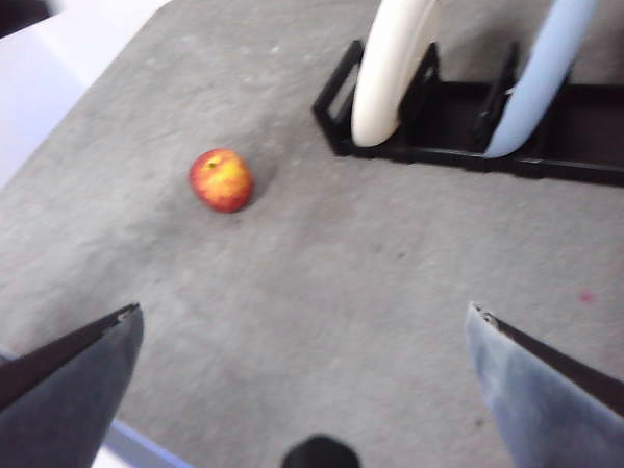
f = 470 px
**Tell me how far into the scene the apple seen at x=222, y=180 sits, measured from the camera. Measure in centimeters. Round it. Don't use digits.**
Fifty-four centimetres

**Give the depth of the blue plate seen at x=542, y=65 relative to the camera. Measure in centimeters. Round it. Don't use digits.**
Thirty-two centimetres

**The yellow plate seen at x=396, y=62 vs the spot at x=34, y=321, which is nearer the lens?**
The yellow plate seen at x=396, y=62

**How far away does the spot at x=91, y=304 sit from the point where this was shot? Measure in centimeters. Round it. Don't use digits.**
Fifty-nine centimetres

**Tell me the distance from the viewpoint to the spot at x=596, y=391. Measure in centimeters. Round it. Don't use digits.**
Nine centimetres

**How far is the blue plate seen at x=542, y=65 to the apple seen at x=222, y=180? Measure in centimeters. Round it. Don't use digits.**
Thirty-five centimetres

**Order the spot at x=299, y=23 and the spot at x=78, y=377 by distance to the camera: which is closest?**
The spot at x=78, y=377

